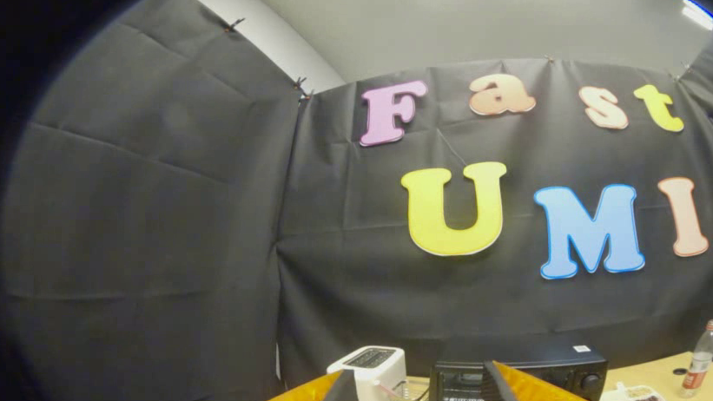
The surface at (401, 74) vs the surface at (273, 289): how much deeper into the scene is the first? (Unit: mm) 282 mm more distance.
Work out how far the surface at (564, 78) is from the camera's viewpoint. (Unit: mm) It's roughly 835 mm from the lens.
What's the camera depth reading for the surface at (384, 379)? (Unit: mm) 482 mm, roughly.
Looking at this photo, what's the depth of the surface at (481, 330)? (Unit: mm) 673 mm, roughly.
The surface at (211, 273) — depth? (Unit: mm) Close to 773 mm.
